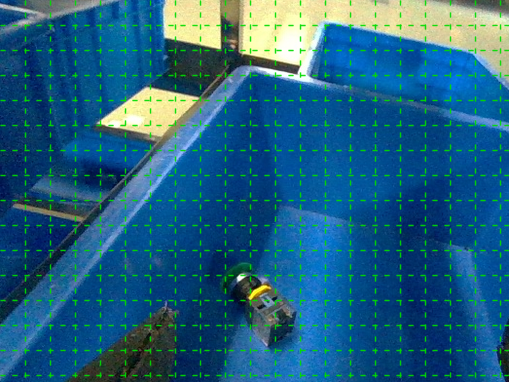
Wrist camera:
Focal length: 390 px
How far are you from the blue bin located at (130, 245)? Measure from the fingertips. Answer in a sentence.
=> The Euclidean distance from the gripper fingertips to the blue bin located at (130, 245) is 0.159 m.
